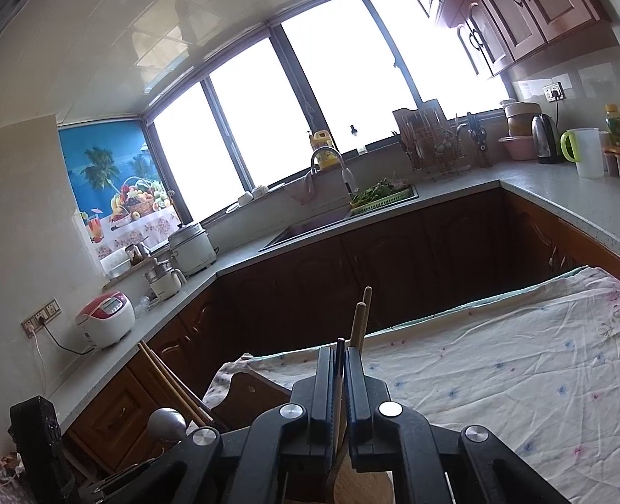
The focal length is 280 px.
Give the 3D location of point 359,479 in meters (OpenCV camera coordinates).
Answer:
(0.030, 0.152, 0.142)

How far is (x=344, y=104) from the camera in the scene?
65.65 inches

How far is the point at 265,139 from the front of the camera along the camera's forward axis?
1.924 meters

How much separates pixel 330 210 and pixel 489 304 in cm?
137.5

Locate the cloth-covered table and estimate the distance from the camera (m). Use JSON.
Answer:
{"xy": [558, 380], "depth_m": 0.203}

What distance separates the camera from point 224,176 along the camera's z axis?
6.896 ft

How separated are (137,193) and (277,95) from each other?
126.8cm

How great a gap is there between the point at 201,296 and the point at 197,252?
1.646 ft

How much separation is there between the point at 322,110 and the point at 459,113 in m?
0.880

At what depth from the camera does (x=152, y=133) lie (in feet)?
6.824

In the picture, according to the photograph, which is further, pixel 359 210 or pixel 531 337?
pixel 359 210

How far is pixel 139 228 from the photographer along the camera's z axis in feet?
5.964

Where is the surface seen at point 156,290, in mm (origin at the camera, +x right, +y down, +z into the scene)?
(-847, 190, 1384)

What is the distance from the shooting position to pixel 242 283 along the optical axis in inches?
56.50

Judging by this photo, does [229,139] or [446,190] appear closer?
[446,190]

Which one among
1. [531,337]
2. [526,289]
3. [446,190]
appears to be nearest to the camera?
[531,337]

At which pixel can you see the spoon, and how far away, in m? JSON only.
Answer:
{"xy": [166, 422], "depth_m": 0.192}

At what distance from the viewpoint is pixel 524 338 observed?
0.951 feet

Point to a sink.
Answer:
(329, 223)

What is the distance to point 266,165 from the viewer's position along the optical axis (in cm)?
199.5
